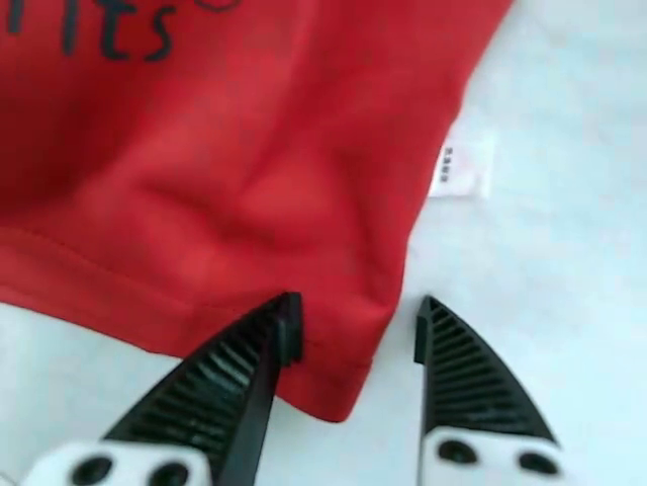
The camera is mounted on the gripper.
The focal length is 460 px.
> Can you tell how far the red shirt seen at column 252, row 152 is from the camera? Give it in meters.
0.117
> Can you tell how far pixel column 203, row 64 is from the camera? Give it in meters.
0.110
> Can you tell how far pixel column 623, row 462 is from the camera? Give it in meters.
0.127
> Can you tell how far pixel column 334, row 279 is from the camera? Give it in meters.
0.123
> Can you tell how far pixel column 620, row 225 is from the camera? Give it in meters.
0.106
